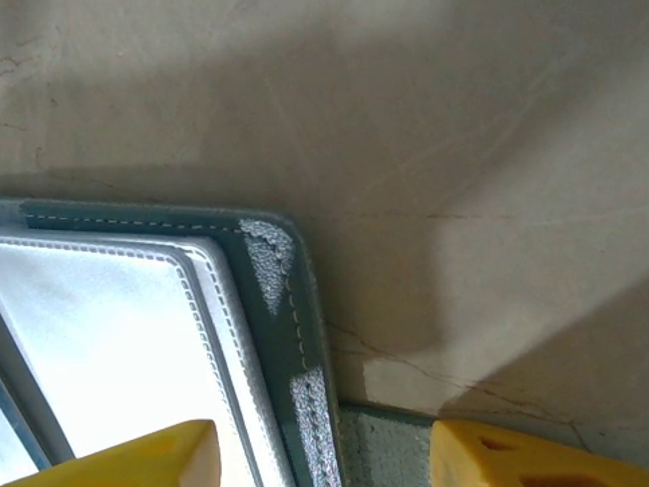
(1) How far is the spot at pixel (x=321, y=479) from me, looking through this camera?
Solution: 97 millimetres
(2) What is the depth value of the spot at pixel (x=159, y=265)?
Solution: 82 millimetres
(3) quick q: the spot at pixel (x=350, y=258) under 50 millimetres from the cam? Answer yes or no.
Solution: no
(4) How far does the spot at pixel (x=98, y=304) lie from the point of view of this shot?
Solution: 94 millimetres
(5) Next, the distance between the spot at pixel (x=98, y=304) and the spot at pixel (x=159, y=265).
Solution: 20 millimetres
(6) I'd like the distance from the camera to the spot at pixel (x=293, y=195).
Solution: 79 millimetres
